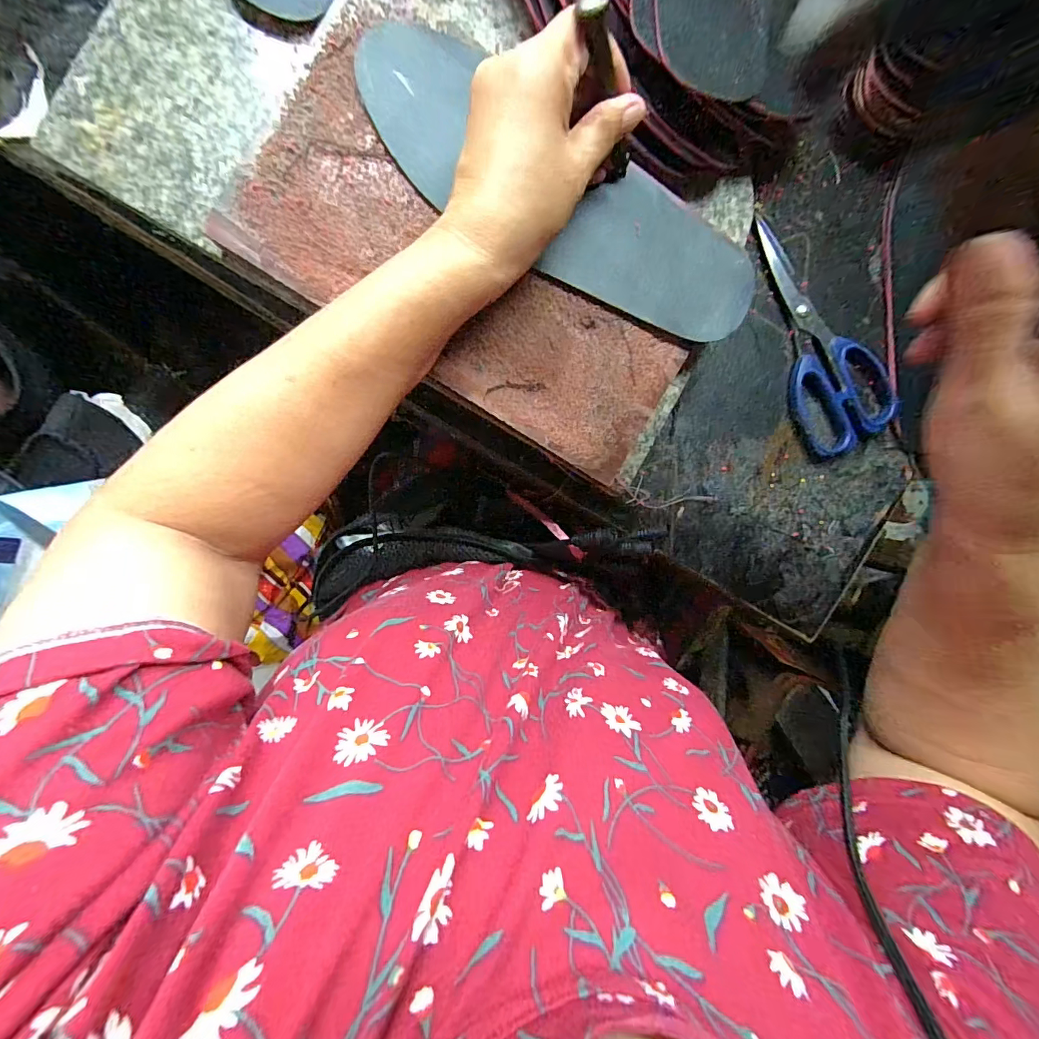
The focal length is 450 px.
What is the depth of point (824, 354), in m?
0.337
